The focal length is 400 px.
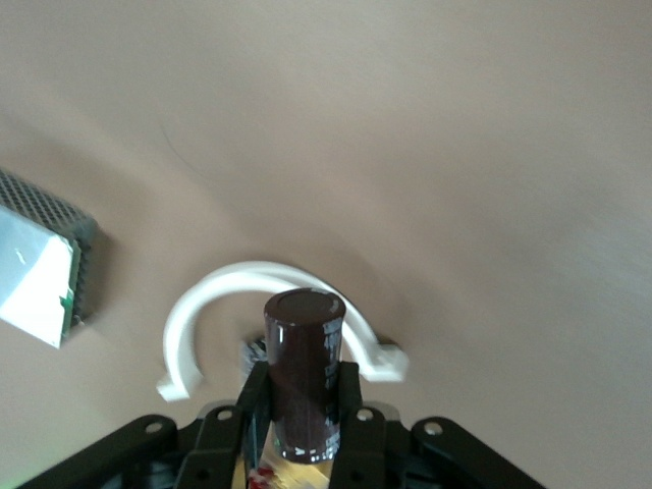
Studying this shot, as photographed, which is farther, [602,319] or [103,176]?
[103,176]

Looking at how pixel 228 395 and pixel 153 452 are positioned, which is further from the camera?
pixel 228 395

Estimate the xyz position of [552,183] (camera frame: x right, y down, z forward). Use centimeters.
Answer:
(12.8, -3.7, 22.4)

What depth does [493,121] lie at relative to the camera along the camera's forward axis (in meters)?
0.22

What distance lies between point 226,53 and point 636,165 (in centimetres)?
24.0

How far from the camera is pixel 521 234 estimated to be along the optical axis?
9.40 inches

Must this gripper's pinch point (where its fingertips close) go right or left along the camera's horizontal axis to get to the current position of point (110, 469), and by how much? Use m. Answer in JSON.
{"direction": "left", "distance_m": 0.042}

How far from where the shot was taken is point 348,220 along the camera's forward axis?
0.26 meters

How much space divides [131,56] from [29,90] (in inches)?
3.38

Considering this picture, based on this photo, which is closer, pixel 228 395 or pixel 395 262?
pixel 395 262

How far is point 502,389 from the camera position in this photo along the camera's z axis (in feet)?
0.92

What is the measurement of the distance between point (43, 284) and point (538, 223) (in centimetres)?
33.8

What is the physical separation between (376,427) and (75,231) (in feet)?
0.87

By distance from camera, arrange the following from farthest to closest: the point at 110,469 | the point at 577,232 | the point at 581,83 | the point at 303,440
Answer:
the point at 577,232, the point at 581,83, the point at 303,440, the point at 110,469

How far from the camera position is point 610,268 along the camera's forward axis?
0.23 m

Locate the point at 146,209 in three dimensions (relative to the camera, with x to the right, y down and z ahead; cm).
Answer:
(-13.3, -2.9, 28.6)

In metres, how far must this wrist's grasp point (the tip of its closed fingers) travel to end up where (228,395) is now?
0.20

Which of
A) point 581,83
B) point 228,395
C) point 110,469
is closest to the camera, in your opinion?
point 110,469

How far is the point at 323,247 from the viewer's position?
268mm

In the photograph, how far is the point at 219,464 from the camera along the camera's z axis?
8.8cm

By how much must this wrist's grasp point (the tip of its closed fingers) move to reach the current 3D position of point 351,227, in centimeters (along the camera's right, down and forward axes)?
(2.5, -7.6, 9.4)

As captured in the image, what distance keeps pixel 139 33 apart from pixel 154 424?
234 mm

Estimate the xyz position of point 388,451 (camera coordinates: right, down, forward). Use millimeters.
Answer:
(16, 55, 107)

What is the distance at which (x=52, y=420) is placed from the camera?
40.0 cm

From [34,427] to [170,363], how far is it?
0.778 feet

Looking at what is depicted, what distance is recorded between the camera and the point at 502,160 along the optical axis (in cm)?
22.5

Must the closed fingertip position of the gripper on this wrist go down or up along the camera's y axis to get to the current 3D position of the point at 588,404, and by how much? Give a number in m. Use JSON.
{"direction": "down", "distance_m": 0.046}
